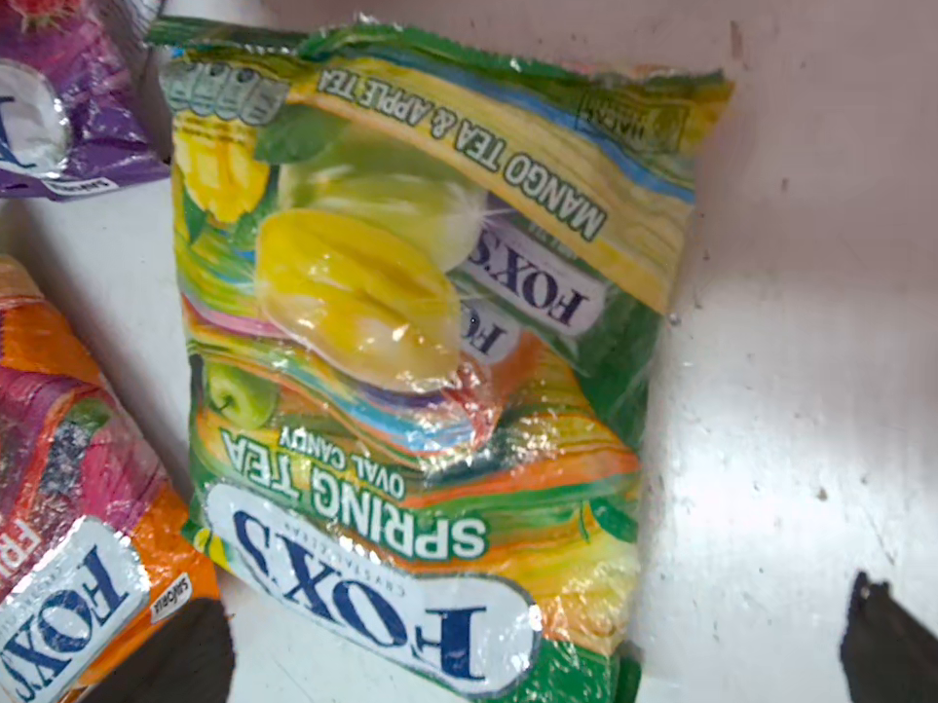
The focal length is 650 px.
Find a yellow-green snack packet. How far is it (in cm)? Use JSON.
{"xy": [437, 203], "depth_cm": 13.2}
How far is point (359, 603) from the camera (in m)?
0.162
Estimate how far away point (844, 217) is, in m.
0.130
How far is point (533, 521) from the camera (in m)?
0.145
